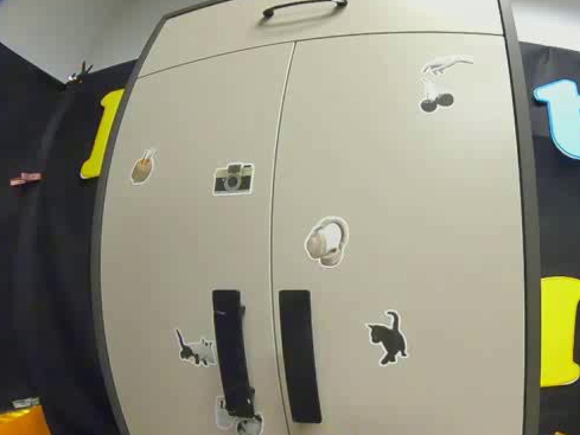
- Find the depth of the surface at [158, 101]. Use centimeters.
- Around 50.1 cm
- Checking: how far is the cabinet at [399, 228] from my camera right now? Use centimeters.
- Around 35.4 cm
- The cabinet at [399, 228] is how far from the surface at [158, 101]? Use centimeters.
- Around 39.4 cm
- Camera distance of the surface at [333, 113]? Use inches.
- Around 15.9 in
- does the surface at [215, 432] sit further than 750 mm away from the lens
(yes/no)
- No
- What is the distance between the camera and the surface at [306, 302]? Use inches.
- Around 13.5 in
